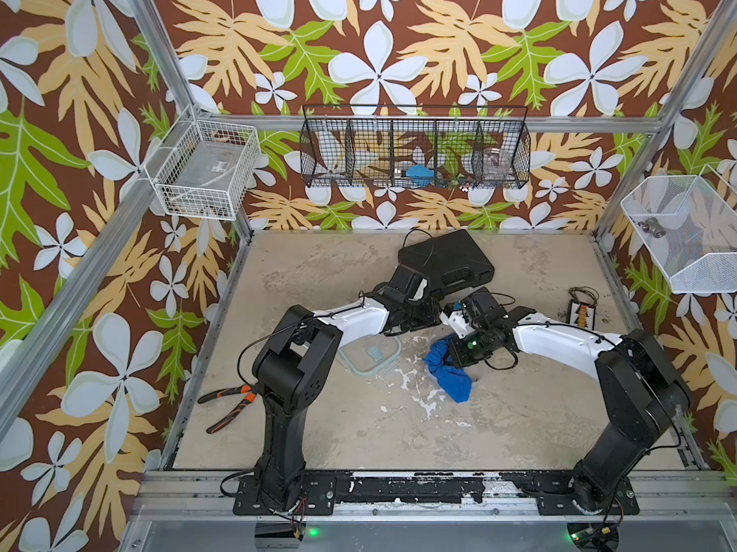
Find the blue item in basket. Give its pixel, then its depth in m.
(420, 175), 0.956 m
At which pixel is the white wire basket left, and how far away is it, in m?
(208, 168), 0.870 m
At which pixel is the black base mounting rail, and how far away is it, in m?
(551, 496), 0.754 m
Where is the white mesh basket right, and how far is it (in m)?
(712, 241), 0.807 m
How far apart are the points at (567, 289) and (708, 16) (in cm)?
68.6
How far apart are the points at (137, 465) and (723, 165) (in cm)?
138.1
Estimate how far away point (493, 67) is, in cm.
85.7
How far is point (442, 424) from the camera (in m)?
0.849
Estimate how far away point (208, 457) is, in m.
0.807
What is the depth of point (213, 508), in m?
0.751
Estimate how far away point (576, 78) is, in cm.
87.5
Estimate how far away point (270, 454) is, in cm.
61.1
